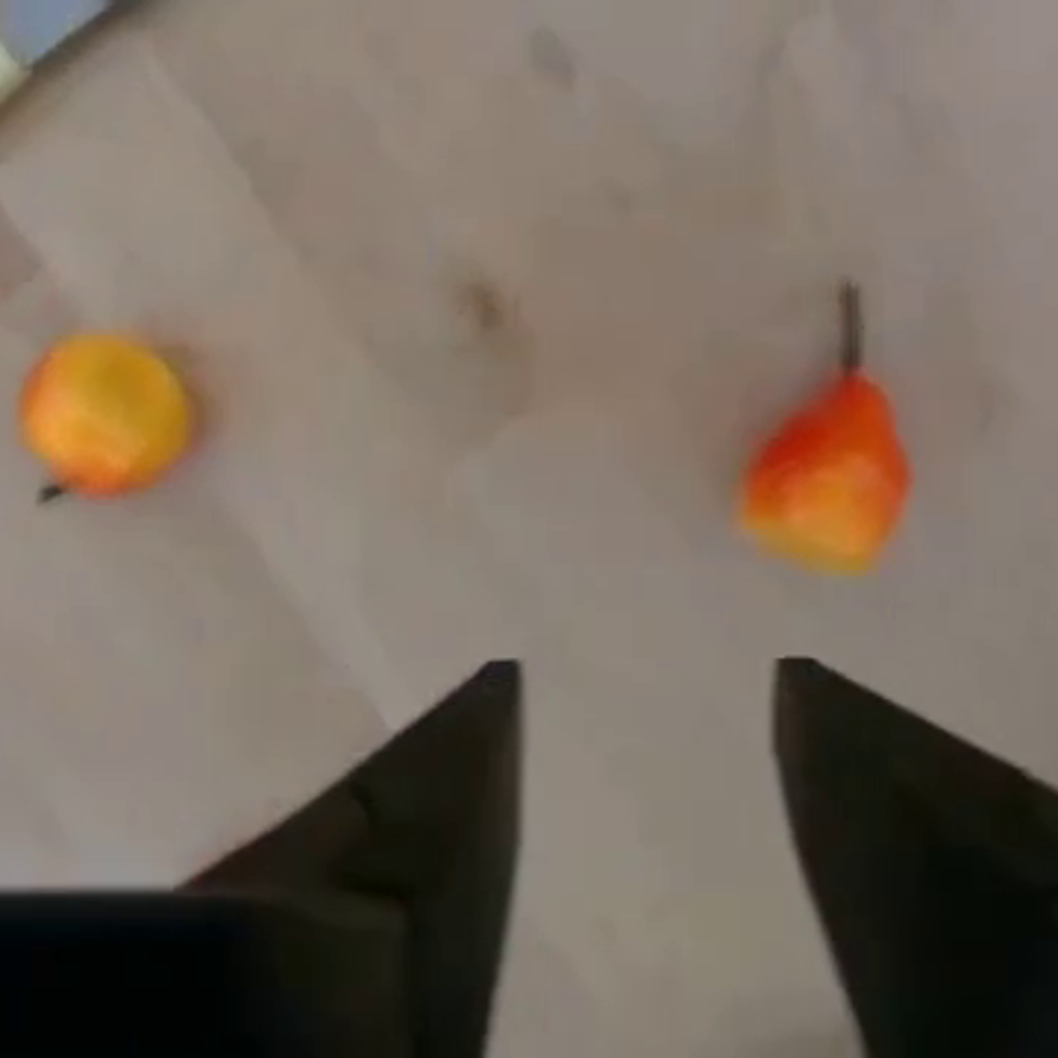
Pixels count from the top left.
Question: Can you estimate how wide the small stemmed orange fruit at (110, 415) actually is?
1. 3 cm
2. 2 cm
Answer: 1. 3 cm

